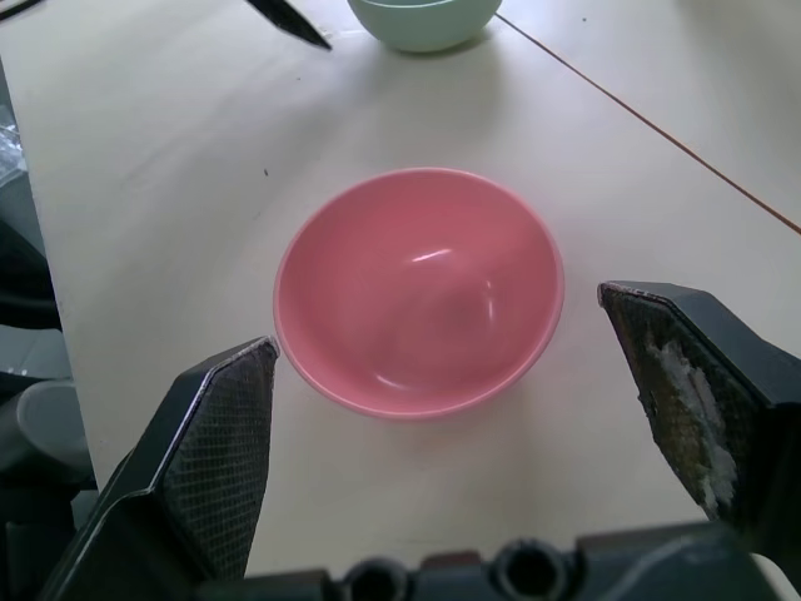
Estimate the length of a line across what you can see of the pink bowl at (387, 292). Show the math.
True span ~ 12.7 cm
Endpoints: (274, 292), (562, 292)
Span in pixels = 562 - 274 = 288 px
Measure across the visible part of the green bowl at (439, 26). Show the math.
True span ~ 8.7 cm
Endpoints: (363, 26), (483, 26)
Span in pixels = 483 - 363 = 120 px
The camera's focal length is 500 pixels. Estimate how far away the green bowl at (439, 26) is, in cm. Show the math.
Distance from the camera = focal length * true span / span in pixels = 500 * 8.7 / 120 = 36.2 cm
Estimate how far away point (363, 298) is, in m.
0.25
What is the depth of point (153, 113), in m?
0.38
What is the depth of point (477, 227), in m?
0.26
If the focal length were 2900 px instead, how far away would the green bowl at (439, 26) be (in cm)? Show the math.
Distance from the camera = focal length * true span / span in pixels = 2900 * 8.7 / 120 = 210.2 cm
